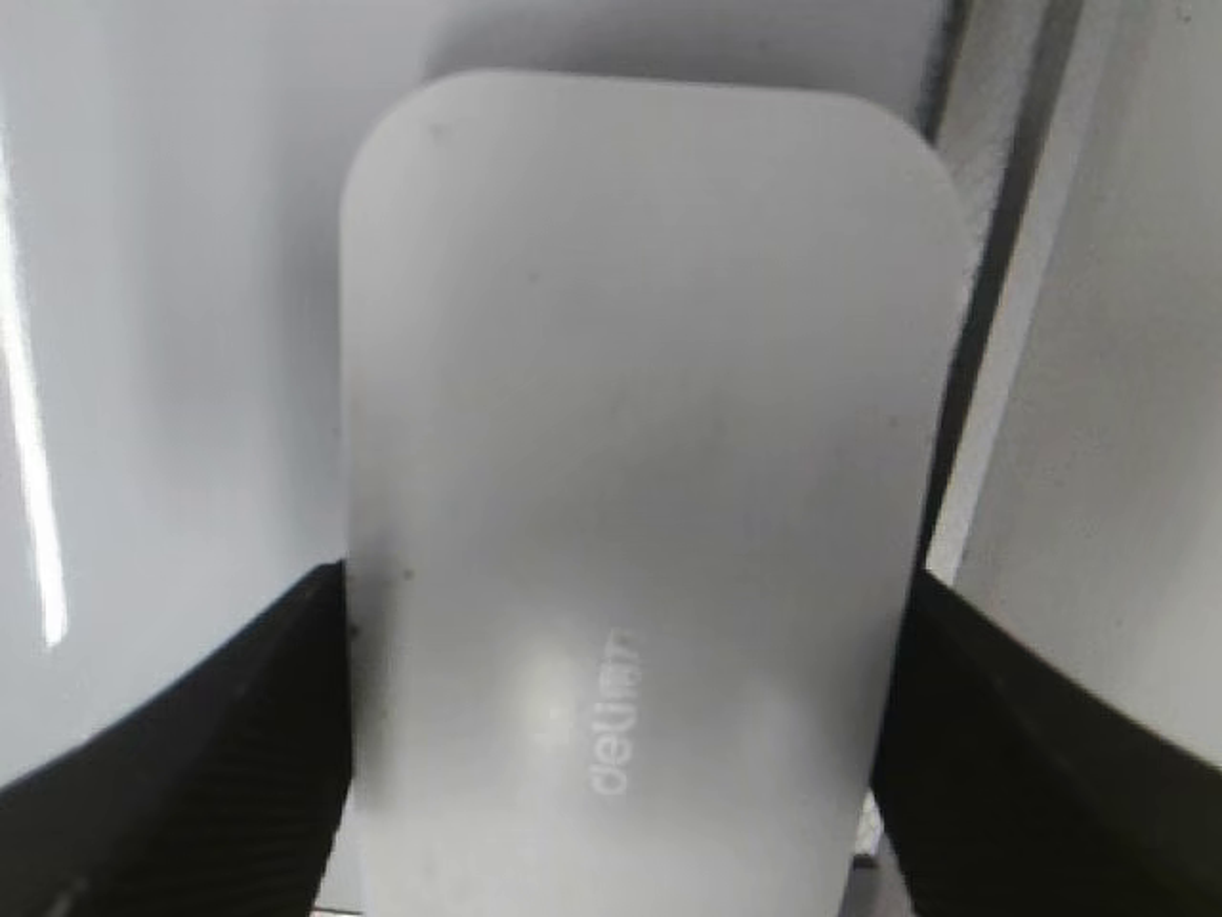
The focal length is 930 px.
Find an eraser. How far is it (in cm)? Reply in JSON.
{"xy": [640, 497], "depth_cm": 9.6}
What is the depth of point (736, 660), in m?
0.10
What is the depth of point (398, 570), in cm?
9.9
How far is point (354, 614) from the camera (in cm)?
10.1
